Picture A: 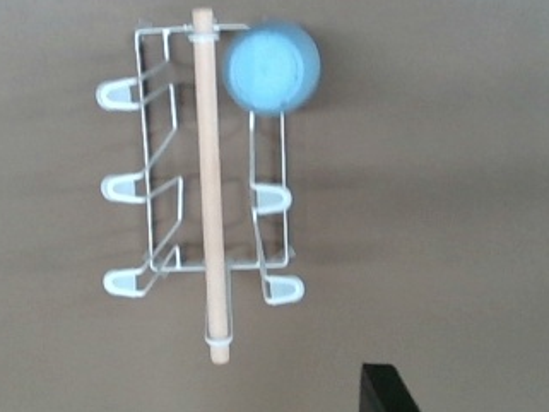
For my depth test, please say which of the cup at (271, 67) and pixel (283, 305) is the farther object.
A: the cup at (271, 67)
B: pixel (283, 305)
B
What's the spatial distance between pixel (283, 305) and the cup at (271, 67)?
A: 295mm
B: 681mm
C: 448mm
A
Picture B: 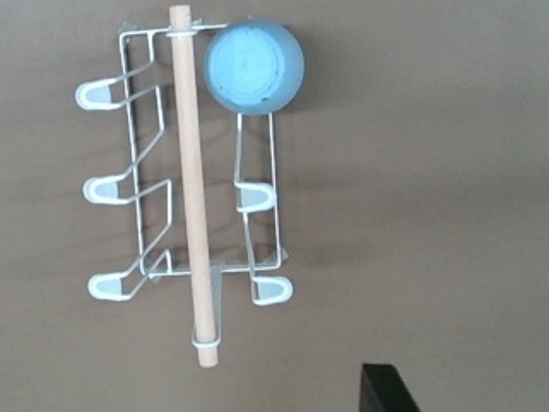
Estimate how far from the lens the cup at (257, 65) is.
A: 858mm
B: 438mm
B
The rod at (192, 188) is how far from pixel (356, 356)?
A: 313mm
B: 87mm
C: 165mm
A
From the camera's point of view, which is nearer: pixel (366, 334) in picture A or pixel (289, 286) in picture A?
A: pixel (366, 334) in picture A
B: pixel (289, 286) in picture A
B
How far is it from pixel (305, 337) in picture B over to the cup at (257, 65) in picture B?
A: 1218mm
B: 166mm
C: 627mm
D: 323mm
D
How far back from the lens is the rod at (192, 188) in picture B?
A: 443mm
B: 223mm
A
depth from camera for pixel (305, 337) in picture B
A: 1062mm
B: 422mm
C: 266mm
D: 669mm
D
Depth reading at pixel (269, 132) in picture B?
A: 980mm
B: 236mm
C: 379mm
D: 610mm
D
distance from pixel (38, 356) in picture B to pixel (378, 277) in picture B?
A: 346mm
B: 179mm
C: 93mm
A
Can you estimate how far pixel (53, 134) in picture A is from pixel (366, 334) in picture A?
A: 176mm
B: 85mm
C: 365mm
C
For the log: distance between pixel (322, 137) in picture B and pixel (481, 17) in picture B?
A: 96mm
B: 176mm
B
